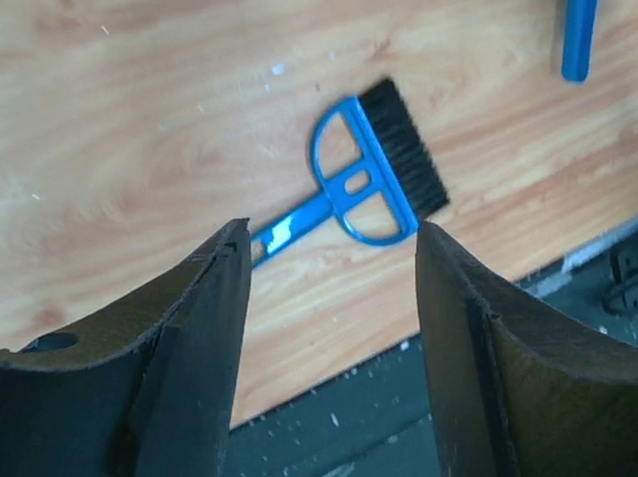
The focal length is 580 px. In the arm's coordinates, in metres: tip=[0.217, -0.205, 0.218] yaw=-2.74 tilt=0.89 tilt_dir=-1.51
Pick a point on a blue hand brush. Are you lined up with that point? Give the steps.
Blue hand brush: pixel (395, 162)
Spot straight below the gripper: (193, 168)
Offset right in the image ~ 0.136 m
Offset up in the image ~ 0.003 m
Image right, in the arm's axes = (cos(yaw), sin(yaw)) = (cos(-2.74), sin(-2.74)) = (-0.920, -0.391)
Image up, in the arm's axes = (-sin(yaw), cos(yaw)) = (0.391, -0.920)
Move = offset right * image right + offset up * image up = 0.136 * (-0.920, -0.391) + 0.003 * (0.391, -0.920) = (-0.124, -0.056) m
New position = tip + move = (0.217, -0.205) + (-0.124, -0.056) = (0.093, -0.261) m
Distance to move = sqrt((-0.124)**2 + (-0.056)**2) = 0.136 m
Lined up (within 0.02 m)? 0.136 >= 0.02, so no
